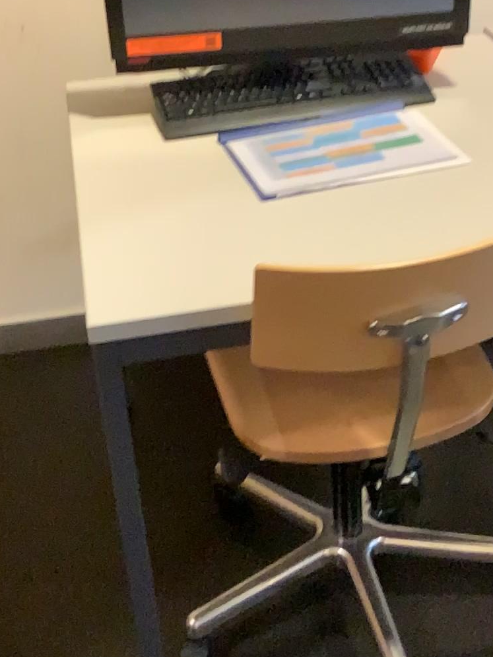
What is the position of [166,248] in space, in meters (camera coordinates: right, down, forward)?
(-0.10, -0.10, 1.34)

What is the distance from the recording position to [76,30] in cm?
208

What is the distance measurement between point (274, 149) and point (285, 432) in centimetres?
41

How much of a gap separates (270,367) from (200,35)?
649 mm

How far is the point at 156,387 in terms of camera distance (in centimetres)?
230

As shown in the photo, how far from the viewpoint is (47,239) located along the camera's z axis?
7.68 ft

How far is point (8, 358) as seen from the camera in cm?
244

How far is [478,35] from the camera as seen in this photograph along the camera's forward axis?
2.02 meters

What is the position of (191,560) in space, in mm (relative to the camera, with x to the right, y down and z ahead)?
(-96, 402, 1888)

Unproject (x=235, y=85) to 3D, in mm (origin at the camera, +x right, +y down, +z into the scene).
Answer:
(-18, -400, 1709)

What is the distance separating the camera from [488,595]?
1.78m

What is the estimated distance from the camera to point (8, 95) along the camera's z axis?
83.8 inches

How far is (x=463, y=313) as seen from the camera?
1.23m

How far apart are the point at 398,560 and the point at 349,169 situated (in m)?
0.74

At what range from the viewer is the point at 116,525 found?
141cm
